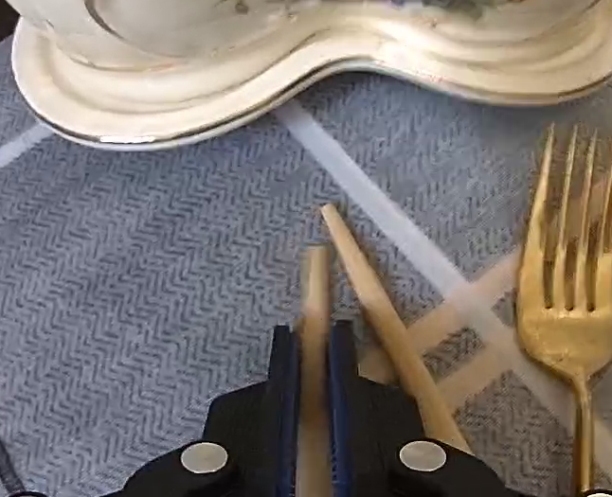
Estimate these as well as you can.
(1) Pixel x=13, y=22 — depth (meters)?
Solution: Roughly 0.343 meters from the viewpoint.
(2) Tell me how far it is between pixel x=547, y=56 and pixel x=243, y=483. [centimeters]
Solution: roughly 12.0 centimeters
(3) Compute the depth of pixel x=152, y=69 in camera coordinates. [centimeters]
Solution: It's about 12.9 centimeters away.
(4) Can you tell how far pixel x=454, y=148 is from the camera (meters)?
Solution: I'd say 0.152 meters.
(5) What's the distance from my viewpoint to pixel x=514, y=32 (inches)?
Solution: Somewhere near 4.8 inches.
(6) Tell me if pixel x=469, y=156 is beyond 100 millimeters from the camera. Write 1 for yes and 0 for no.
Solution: 1
